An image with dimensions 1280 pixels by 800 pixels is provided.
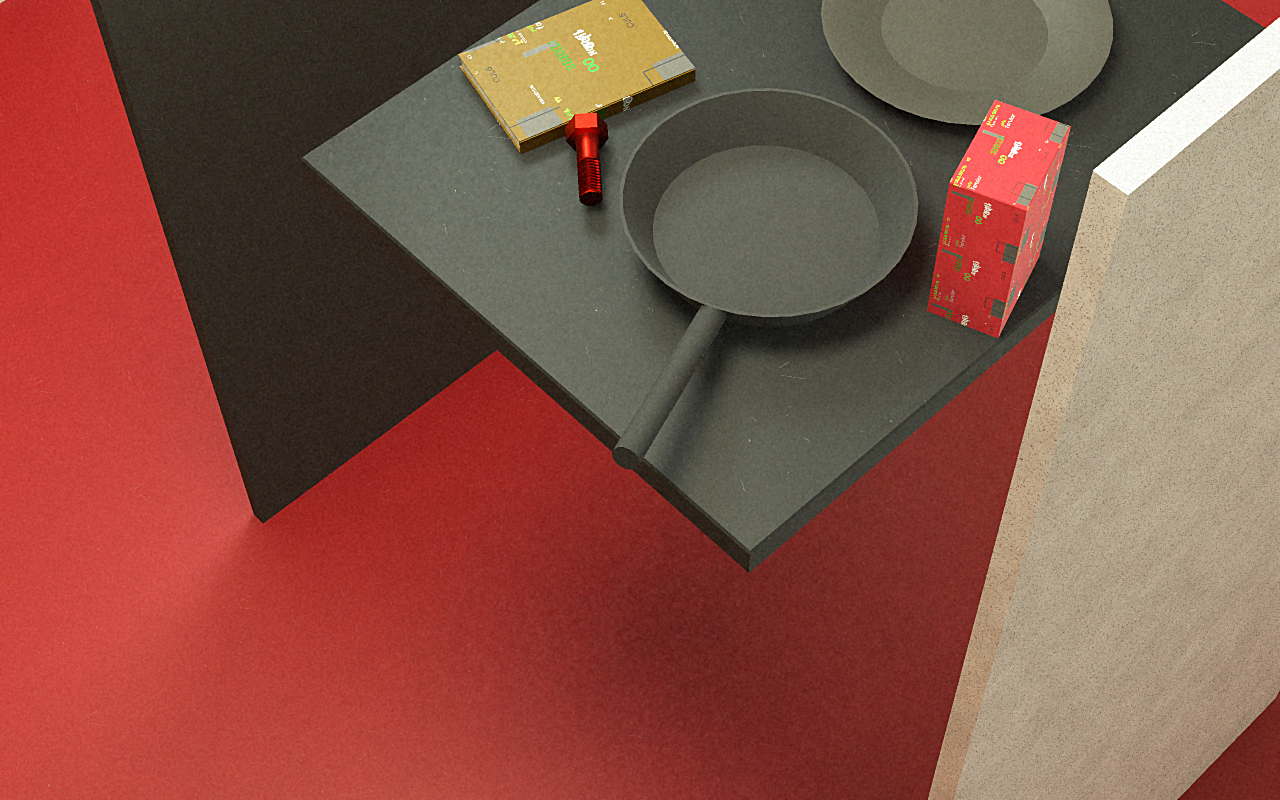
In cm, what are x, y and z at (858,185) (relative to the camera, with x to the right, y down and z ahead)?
(18.2, -17.8, 168.8)

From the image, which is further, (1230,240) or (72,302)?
(72,302)

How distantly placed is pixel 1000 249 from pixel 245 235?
98.1cm

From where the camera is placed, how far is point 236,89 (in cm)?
204.8

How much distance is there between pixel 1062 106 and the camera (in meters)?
1.741

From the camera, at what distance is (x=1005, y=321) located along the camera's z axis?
1.604m

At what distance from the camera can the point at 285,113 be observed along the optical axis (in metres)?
2.125

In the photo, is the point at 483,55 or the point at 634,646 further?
the point at 634,646

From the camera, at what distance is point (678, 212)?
167.3 cm

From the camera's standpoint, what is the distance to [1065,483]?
1134 mm

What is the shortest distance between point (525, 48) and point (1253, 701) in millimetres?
1166

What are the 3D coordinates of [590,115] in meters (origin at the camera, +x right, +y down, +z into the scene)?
(-0.041, -0.238, 1.699)

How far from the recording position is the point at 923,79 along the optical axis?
1.755 metres

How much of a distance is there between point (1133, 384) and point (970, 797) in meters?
0.486

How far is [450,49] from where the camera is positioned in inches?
88.98

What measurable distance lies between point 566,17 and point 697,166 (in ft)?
0.655

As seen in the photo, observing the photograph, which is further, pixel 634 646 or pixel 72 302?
pixel 72 302

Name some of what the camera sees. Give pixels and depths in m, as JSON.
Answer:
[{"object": "box", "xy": [996, 217], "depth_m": 1.493}, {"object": "pan", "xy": [759, 221], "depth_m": 1.667}]
